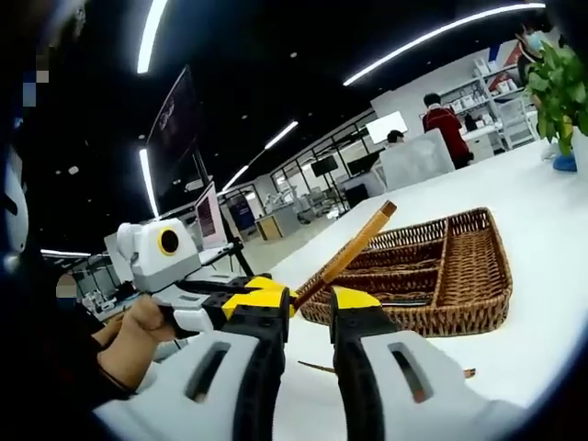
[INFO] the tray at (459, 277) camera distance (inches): 8.4
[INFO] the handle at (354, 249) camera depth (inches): 4.1
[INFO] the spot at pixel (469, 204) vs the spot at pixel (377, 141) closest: spot at pixel (469, 204)
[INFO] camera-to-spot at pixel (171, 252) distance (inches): 6.1
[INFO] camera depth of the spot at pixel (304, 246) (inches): 31.8
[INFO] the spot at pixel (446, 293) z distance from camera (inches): 8.0
